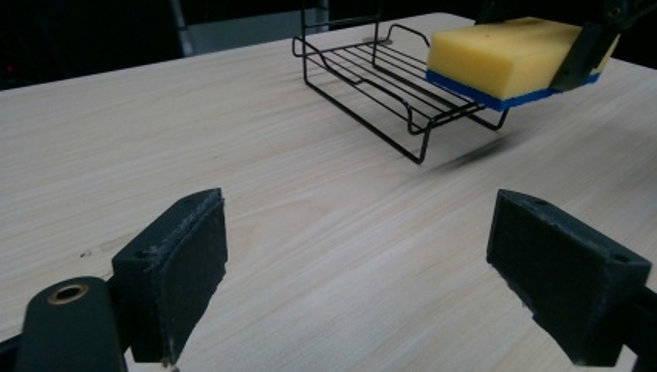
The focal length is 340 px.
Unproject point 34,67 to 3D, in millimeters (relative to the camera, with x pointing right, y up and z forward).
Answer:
(-807, 327, 917)

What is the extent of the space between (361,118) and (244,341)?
23.6cm

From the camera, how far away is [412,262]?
0.212m

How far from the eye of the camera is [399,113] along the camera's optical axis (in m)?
0.353

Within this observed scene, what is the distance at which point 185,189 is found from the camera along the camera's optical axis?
10.30 inches

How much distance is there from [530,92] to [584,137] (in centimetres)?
16.6

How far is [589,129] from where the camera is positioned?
0.335m

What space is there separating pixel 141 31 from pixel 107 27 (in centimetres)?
14.0

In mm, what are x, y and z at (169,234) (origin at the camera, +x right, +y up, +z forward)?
(-34, -10, 71)

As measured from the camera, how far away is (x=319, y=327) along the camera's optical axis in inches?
7.05

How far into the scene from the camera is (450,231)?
231 mm

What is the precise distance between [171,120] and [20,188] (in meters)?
0.132

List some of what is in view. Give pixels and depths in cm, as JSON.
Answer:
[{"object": "sponge", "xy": [504, 59], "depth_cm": 19.4}]

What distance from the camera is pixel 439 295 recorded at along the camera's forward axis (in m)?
0.195

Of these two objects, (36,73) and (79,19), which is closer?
(36,73)

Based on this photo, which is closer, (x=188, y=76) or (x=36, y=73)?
(x=188, y=76)

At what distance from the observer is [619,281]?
0.205ft

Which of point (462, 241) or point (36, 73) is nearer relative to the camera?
point (462, 241)
